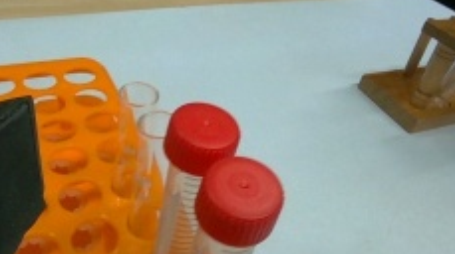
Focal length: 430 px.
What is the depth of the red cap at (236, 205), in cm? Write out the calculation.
True size ≈ 2.1 cm
Edges: (219, 241), (258, 163)
Size in pixels = √((258 - 219)² + (241 - 163)²) = 87 px
Depth = focal length · true size / size in pixels = 430 · 2.1 / 87 = 10.4 cm
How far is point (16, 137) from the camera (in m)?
0.076
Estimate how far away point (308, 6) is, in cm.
53.6
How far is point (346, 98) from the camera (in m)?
0.378
